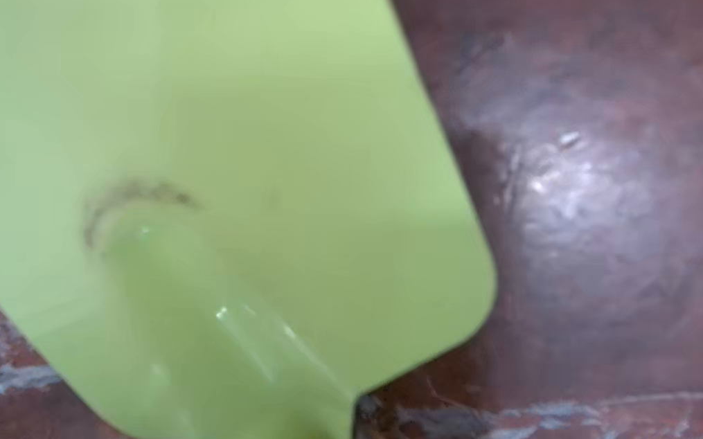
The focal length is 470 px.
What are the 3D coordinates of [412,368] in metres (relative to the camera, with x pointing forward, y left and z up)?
(0.086, -0.010, -0.025)

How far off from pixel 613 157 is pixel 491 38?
24 millimetres

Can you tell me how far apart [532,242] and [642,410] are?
42 mm

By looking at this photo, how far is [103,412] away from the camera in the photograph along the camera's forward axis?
0.088 metres

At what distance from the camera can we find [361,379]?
0.084 metres

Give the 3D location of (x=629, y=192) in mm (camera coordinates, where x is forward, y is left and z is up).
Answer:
(73, -38, 4)

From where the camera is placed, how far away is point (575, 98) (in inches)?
2.59

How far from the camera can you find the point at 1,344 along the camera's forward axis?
80mm

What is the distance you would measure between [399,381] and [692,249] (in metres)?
0.049

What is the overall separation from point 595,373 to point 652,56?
0.050 m

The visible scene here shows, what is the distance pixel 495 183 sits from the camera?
7.1cm

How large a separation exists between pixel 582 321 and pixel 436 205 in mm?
33

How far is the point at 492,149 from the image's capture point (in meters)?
0.068

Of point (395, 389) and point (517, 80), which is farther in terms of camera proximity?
point (395, 389)

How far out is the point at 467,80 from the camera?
6.4 centimetres

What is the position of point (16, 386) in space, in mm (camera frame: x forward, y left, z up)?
(85, 68, -32)

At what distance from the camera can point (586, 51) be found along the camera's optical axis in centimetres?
6.3

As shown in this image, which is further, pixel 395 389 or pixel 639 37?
pixel 395 389

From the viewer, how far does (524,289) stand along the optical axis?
0.079 meters
